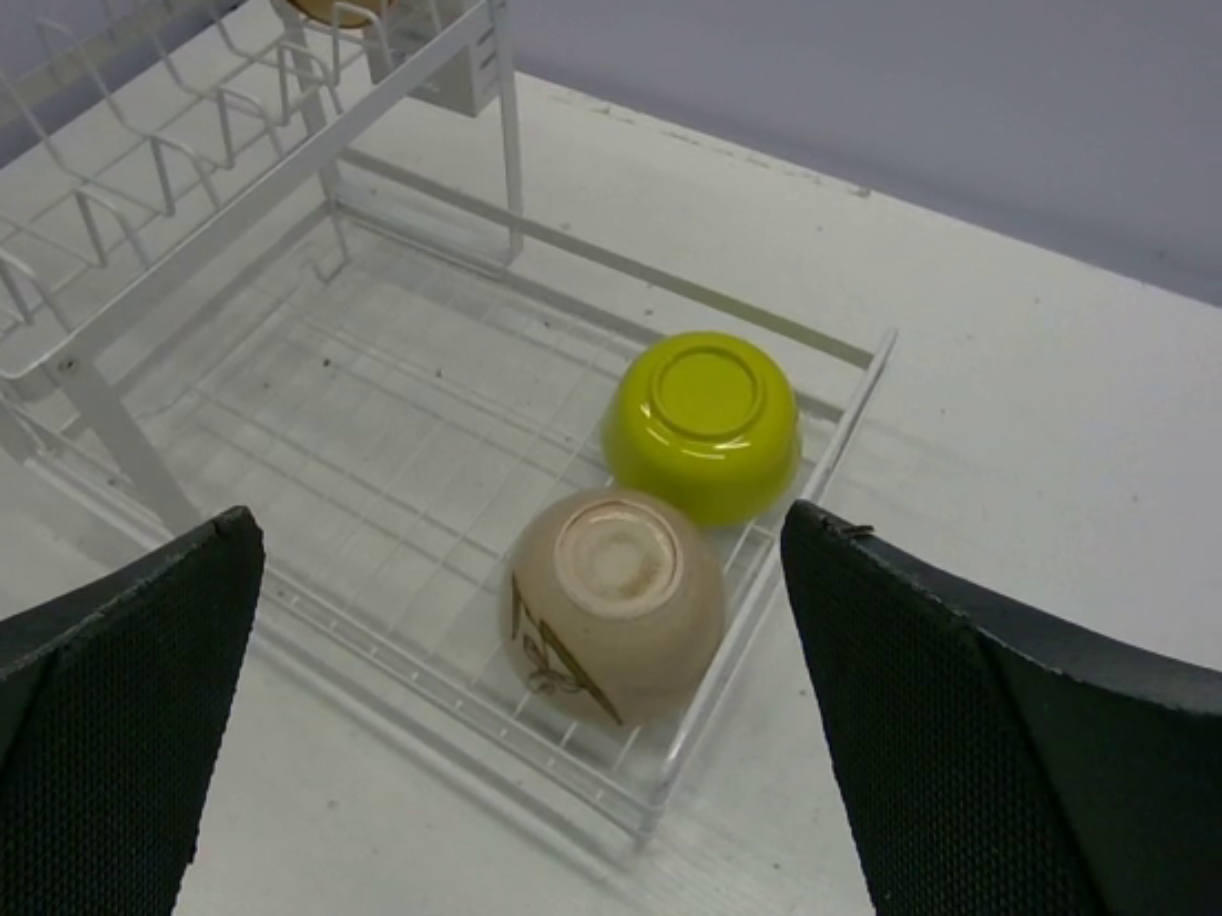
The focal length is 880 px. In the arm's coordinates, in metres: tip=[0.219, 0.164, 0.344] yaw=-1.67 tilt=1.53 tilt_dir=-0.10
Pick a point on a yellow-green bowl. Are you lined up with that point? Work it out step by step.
Yellow-green bowl: pixel (701, 418)
Spot straight below the gripper: (563, 861)
Offset right in the picture ≈ 0.078 m
Offset up in the picture ≈ 0.192 m
Picture right, in the arm's axes = (cos(yaw), sin(yaw)) = (cos(-1.67), sin(-1.67)) = (-0.099, -0.995)
Picture up, in the arm's axes = (-sin(yaw), cos(yaw)) = (0.995, -0.099)
Move = offset right × picture right + offset up × picture up = 0.078 × (-0.099, -0.995) + 0.192 × (0.995, -0.099) = (0.183, -0.097) m
New position = tip + move = (0.219, 0.164) + (0.183, -0.097) = (0.402, 0.067) m
Length of the move = √(0.183² + (-0.097)²) = 0.207 m
Lined up (within 0.02 m)? 0.207 ≥ 0.02, so no
